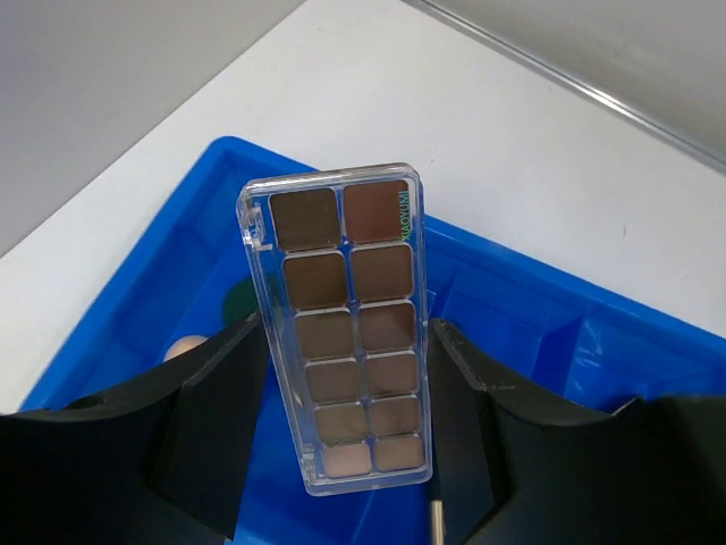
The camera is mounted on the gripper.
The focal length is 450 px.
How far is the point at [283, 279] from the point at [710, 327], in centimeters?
The vector from the point at [283, 279] to the point at [710, 327] has a length of 36.2 centimeters.

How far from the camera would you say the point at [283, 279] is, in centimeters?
The camera sees the point at [283, 279] at a depth of 14.0 centimeters.

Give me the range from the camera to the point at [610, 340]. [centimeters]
The camera is separated from the point at [610, 340] by 28.3 centimeters.

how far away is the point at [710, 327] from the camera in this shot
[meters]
The camera sees the point at [710, 327] at a depth of 0.344 meters.

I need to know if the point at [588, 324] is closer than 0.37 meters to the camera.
Yep.

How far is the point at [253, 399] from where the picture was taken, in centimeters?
From the viewpoint of this photo, the point at [253, 399] is 13.1 centimeters away.

